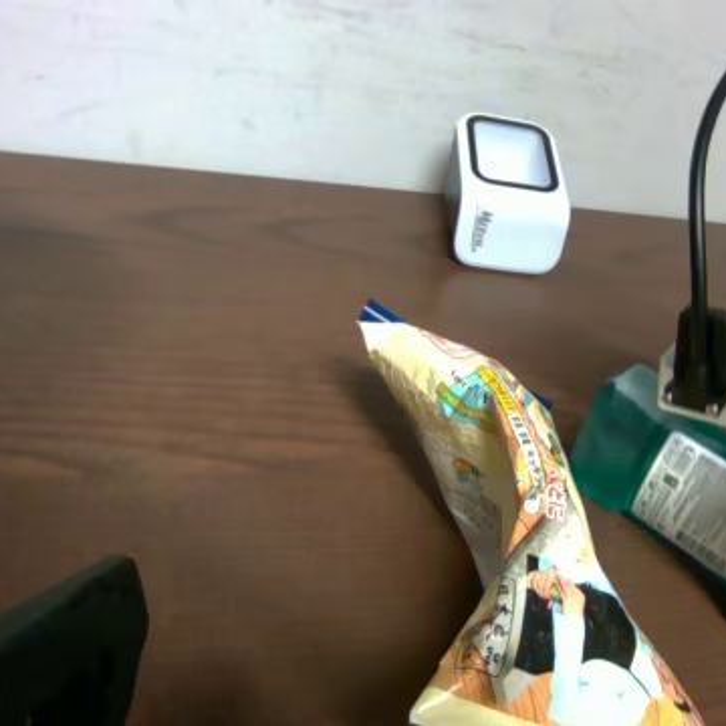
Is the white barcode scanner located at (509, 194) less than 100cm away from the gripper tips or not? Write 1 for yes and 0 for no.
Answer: 1
